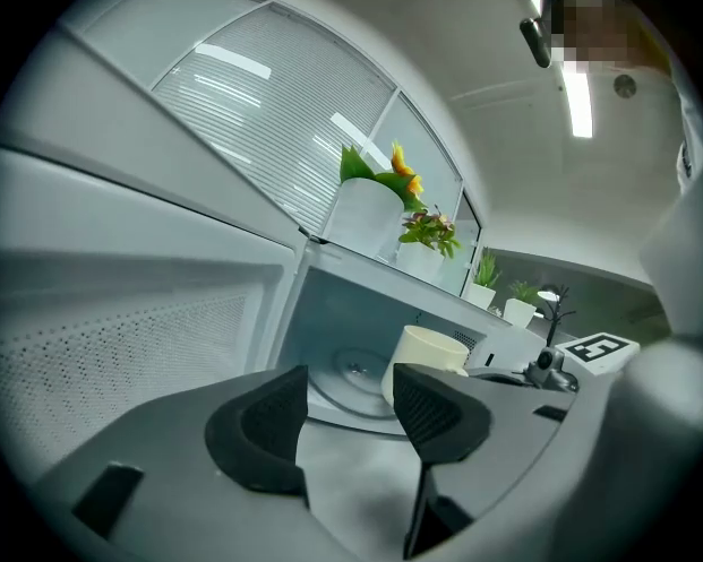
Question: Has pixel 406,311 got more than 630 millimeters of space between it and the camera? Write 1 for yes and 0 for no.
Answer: 0

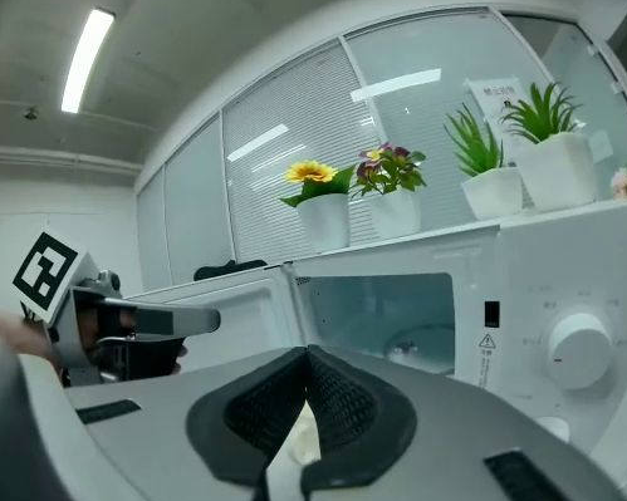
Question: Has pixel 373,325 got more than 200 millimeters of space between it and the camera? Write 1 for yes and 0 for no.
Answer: 1

